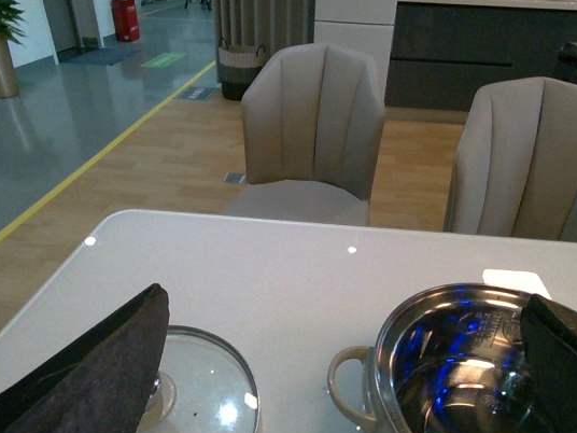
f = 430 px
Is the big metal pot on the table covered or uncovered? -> Uncovered
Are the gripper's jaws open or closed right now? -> The gripper is open, with its two jaws spread wide apart.
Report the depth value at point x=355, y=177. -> 148.2cm
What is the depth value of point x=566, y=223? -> 113.8cm
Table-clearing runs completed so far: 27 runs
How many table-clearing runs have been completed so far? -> 27 runs
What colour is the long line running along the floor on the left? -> The line on the floor is yellow.
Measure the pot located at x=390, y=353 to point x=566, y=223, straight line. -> 102.5cm
